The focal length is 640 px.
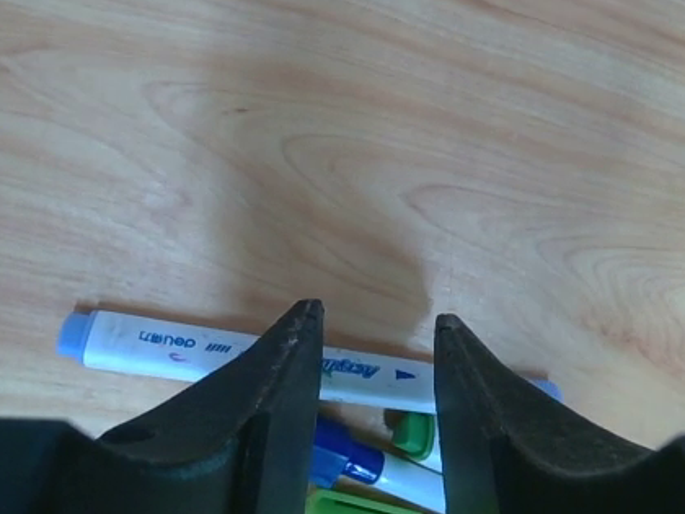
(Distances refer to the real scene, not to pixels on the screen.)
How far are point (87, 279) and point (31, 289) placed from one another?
1.2 centimetres

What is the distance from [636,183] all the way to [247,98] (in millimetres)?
98

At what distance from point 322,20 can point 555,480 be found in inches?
4.62

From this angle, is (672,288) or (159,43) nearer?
(159,43)

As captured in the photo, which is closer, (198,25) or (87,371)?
(198,25)

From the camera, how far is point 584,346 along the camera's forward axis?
0.17 m

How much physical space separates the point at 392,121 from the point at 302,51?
0.084 feet

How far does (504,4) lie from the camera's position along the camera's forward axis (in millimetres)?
141

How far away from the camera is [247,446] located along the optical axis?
7.2cm

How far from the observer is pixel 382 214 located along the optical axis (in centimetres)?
15.2

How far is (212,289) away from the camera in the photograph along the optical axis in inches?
6.04

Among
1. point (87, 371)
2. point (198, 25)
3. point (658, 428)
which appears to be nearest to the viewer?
point (198, 25)

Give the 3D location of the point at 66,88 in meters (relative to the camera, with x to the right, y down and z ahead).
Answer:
(-0.059, -0.036, 0.138)

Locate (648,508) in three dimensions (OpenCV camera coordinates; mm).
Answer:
(18, 15, 36)

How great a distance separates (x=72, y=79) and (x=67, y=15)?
0.51 inches

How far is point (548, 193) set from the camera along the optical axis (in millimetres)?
155

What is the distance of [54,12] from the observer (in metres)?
0.13

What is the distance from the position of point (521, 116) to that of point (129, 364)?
10.8 cm

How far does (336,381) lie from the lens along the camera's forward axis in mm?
155

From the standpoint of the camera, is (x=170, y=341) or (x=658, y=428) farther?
(x=658, y=428)

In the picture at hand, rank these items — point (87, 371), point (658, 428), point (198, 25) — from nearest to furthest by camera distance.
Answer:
1. point (198, 25)
2. point (87, 371)
3. point (658, 428)

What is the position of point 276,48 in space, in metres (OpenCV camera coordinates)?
(-0.014, -0.046, 0.139)

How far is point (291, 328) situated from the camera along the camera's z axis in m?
0.12
